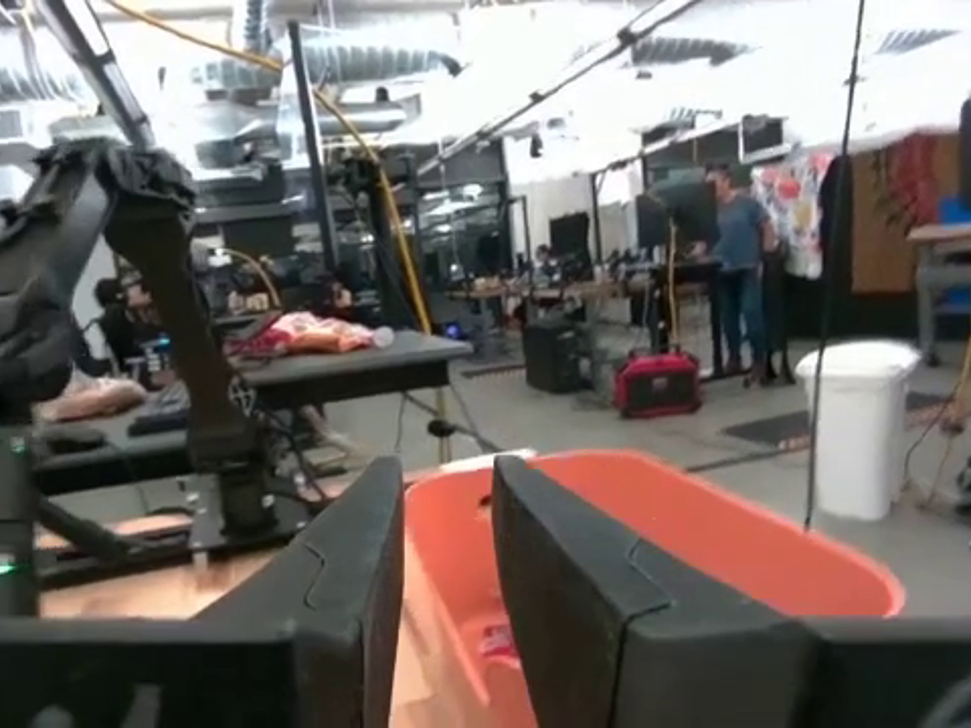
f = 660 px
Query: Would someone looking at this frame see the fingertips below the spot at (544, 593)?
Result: No.
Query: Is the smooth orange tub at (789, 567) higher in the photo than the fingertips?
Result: No.
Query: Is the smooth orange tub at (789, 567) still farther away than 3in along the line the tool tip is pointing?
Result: Yes.
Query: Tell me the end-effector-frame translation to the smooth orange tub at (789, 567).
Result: Right by 20.2cm / down by 16.6cm / forward by 19.1cm.
